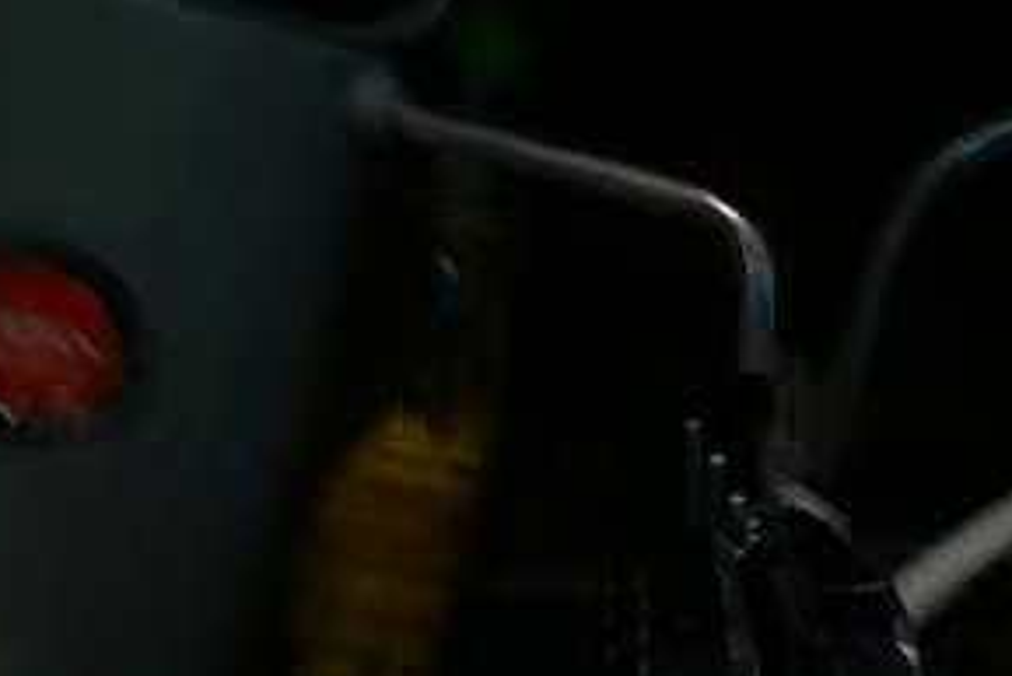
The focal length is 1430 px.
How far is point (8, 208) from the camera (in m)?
0.314
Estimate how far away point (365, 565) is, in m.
0.448
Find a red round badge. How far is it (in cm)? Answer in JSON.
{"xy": [40, 330], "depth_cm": 31.8}
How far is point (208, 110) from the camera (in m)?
0.319
